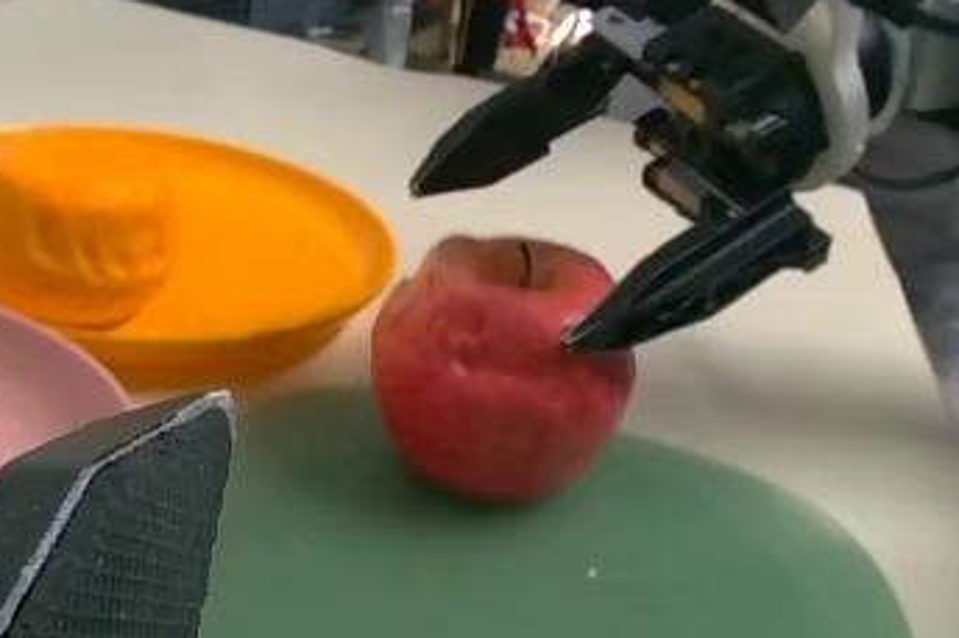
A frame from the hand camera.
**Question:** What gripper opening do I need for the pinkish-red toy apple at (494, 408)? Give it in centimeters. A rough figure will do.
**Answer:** 8 cm

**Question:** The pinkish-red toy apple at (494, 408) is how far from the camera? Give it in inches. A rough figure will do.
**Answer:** 12 in

